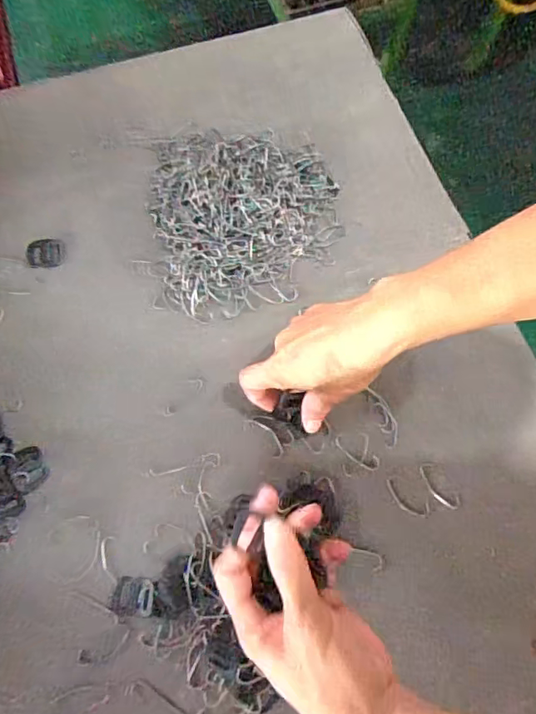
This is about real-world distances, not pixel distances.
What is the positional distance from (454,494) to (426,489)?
0.81 inches

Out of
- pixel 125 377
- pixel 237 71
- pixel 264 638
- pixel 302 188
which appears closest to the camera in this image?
pixel 264 638

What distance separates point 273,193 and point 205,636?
1.174ft

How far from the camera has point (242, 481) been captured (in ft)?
1.304

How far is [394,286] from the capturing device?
1.058 feet

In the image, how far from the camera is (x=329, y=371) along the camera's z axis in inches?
13.49

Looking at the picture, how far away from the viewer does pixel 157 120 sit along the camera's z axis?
19.88 inches

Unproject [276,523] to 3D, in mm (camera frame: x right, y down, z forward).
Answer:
(5, 92, 291)

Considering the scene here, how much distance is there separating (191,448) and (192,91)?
13.79 inches

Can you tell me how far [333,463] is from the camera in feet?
1.333

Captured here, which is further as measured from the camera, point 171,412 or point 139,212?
point 139,212

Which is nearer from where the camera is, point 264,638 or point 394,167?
point 264,638

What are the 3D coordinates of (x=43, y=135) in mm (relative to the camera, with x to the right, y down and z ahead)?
(-217, -215, 508)

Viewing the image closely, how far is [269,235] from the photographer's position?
1.508 ft

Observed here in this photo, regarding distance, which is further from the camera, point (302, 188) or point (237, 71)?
point (237, 71)

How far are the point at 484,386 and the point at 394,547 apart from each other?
147 millimetres

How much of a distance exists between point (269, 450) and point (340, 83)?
0.381m

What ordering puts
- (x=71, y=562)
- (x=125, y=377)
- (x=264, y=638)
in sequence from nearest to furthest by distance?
(x=264, y=638), (x=71, y=562), (x=125, y=377)

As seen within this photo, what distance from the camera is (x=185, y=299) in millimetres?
450

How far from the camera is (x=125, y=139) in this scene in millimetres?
504

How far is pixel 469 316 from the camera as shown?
0.304 meters

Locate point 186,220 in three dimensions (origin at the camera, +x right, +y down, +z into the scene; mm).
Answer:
(-72, -120, 463)

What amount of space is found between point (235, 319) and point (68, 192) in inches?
7.87
